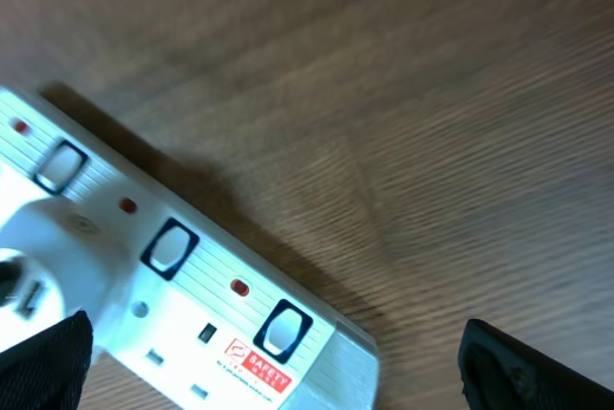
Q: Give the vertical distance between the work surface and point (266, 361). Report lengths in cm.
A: 2.4
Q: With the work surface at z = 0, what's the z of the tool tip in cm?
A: 6.8
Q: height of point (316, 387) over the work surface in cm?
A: 2.3
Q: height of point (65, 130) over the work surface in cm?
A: 1.6
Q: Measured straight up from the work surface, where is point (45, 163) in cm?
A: 2.3
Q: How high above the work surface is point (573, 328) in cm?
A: 0.0
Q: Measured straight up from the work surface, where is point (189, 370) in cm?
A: 2.5
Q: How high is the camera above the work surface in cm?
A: 15.6
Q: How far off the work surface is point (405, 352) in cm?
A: 0.0
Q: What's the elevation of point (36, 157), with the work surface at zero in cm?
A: 2.3
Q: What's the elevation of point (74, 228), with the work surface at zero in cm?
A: 4.8
